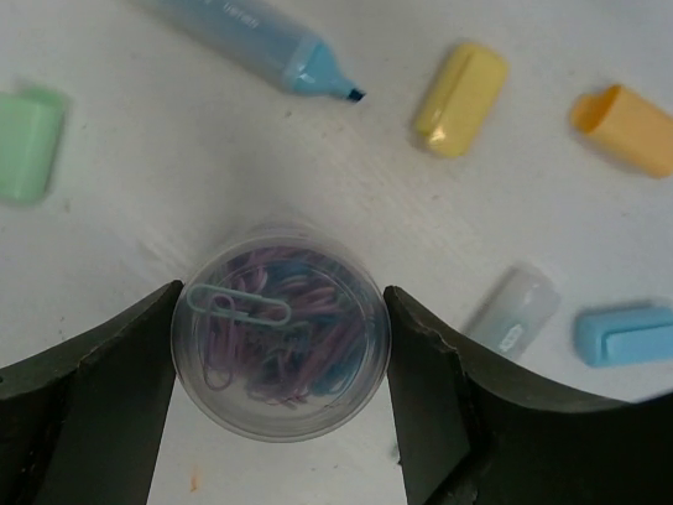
The blue stick located at (x=230, y=15), left or right of the fingertips, and how much? Reply in plain English.
The horizontal offset in the image from the tool tip to the blue stick located at (x=230, y=15) is 22mm left.
In the approach direction, what's the distance between the fingertips and the blue stick located at (x=230, y=15)? Reply in plain English.
Ignoring sideways offset, the blue stick located at (x=230, y=15) is ahead of the fingertips along the gripper's axis by 96mm.
